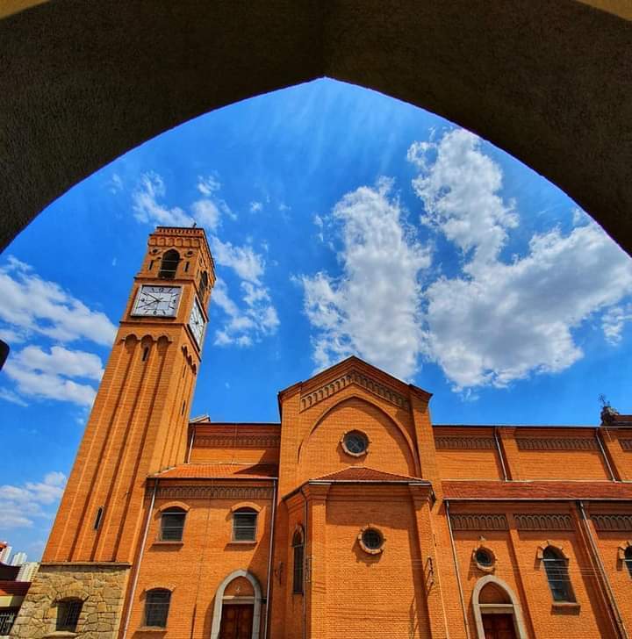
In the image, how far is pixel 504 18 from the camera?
5.30ft

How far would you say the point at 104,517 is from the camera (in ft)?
54.3

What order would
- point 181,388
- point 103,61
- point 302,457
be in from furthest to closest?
1. point 181,388
2. point 302,457
3. point 103,61

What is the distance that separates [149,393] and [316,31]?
20225 mm

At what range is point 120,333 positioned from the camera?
21312mm

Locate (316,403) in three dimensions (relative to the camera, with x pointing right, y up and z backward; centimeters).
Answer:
(2, -398, -1947)

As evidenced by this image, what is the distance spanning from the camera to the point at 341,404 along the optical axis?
1950 cm

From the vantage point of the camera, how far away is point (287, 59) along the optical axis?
2.12m

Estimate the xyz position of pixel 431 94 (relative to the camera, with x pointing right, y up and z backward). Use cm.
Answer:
(60, 118, -215)

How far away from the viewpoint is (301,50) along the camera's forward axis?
6.89 ft

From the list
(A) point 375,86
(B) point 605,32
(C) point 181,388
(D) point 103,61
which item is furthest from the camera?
(C) point 181,388

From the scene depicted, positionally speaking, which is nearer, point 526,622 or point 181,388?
point 526,622

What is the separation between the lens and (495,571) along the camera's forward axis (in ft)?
50.7

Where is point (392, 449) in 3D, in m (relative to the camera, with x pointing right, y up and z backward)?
(3.43, -5.83, -18.33)

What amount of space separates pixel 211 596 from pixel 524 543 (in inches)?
477

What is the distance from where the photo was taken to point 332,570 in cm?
1379

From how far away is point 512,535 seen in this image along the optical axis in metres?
16.1

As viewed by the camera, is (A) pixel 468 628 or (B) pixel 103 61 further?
(A) pixel 468 628

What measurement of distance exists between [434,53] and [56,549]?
20241mm

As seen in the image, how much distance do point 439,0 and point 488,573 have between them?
1850 cm

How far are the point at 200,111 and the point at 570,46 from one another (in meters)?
1.72

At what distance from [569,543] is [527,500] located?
2.07m
